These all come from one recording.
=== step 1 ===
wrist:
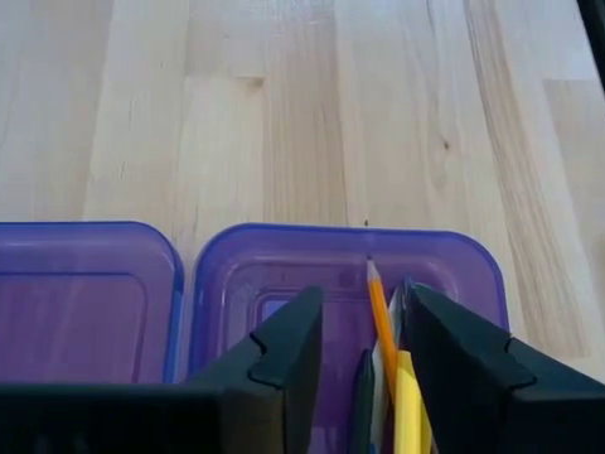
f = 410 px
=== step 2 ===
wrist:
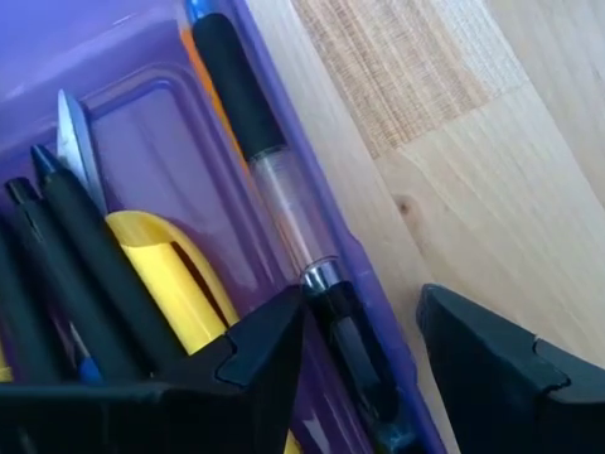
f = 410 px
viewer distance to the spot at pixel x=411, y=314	4.1 in
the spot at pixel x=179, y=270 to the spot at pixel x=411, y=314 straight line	2.4 in
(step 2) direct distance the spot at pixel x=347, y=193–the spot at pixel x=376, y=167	0.4 in
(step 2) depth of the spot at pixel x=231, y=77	4.1 in
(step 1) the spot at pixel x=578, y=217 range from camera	9.6 in
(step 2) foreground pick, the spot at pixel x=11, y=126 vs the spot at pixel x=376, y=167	The spot at pixel x=376, y=167
